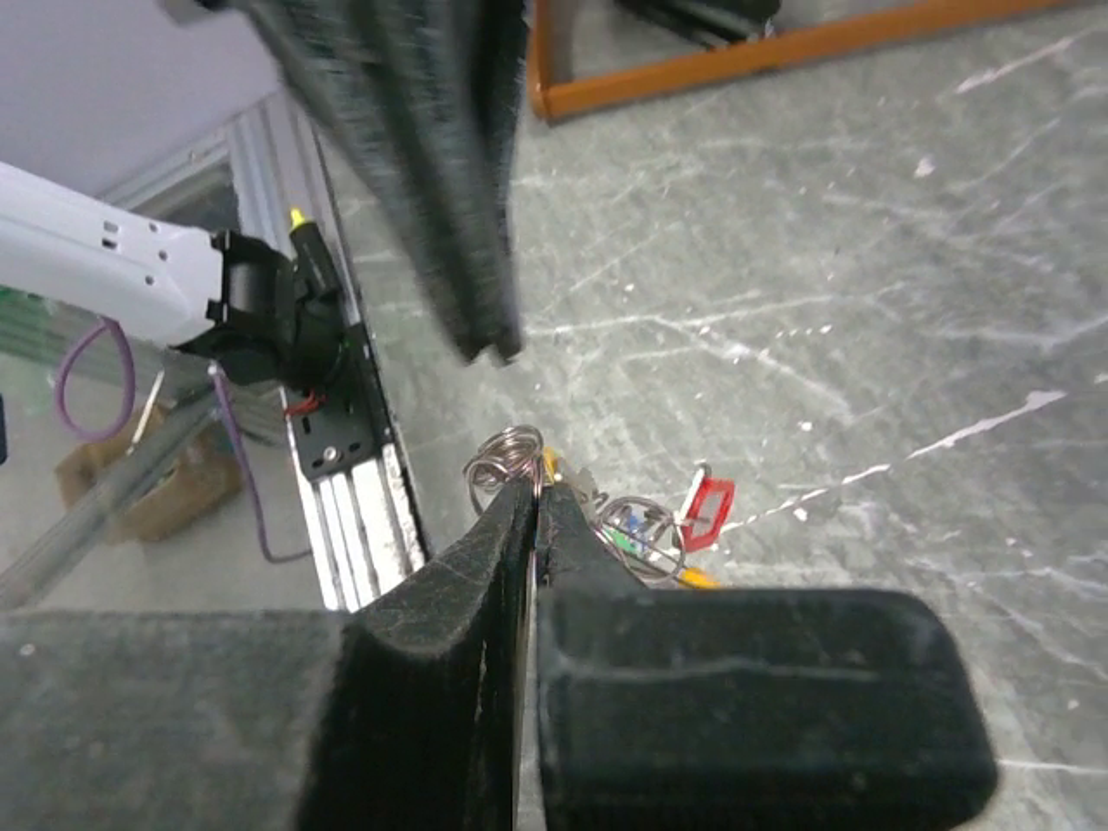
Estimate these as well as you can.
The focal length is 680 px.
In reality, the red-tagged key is 29 mm wide.
